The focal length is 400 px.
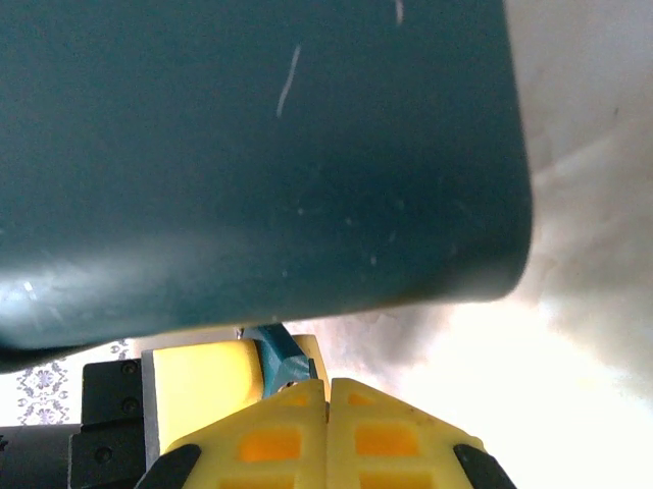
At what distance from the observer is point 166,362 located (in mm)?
116

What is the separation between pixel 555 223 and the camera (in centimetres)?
10.2

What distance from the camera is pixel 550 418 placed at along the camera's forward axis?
109mm

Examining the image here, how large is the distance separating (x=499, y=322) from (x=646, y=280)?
0.047 meters

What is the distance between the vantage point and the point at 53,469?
18.7 cm

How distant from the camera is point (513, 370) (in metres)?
0.120

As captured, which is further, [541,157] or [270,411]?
[541,157]

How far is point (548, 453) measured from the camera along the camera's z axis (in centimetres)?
11.0

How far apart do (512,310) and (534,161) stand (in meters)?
0.043

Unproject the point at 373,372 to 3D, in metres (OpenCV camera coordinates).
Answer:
(0.026, 0.068, 0.219)

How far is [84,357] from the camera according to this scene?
0.661 metres

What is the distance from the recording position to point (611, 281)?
0.089 m

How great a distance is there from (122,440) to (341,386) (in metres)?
0.111

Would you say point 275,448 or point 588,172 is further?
point 588,172

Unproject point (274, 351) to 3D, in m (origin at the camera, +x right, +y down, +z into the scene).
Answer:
(-0.013, 0.027, 0.104)

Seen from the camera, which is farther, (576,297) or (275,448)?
(576,297)

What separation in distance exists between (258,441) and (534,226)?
0.088m

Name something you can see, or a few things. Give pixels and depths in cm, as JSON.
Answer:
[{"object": "padlock", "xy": [278, 359], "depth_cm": 10.2}]
